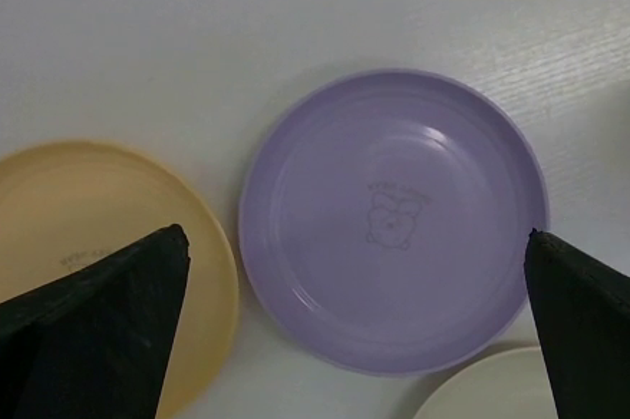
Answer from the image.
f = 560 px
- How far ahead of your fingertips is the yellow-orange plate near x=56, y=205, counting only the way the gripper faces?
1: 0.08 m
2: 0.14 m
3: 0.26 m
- 2
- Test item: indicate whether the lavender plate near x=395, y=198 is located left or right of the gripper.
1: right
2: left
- 1
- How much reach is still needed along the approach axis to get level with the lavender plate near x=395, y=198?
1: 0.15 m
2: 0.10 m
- 1
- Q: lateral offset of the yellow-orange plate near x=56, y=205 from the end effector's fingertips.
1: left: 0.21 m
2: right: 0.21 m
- 1
